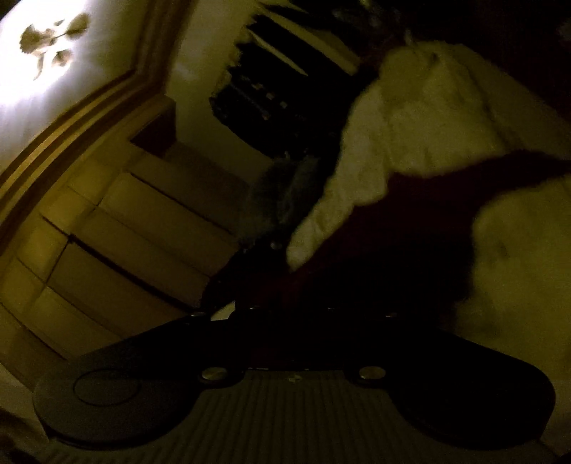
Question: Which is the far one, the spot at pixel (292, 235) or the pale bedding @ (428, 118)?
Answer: spot at pixel (292, 235)

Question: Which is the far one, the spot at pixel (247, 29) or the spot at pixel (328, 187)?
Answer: spot at pixel (247, 29)

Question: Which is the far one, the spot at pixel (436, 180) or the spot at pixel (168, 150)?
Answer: spot at pixel (168, 150)

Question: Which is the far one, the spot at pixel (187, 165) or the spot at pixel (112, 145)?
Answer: spot at pixel (187, 165)

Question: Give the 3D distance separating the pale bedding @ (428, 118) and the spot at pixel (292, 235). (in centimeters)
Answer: 58

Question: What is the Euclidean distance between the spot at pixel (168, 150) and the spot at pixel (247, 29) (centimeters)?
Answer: 176

